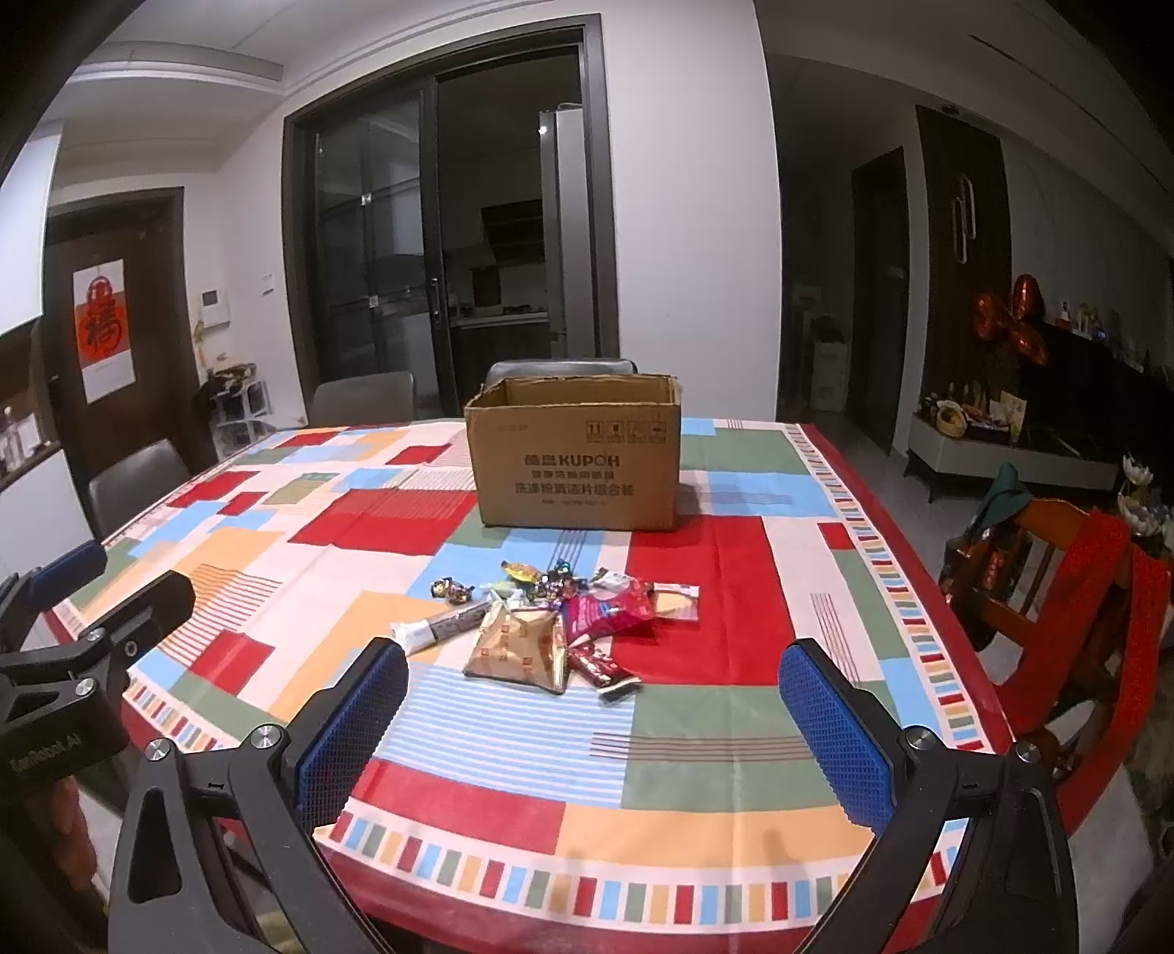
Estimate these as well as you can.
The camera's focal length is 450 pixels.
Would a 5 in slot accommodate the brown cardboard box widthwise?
No
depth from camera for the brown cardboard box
Around 18.8 in
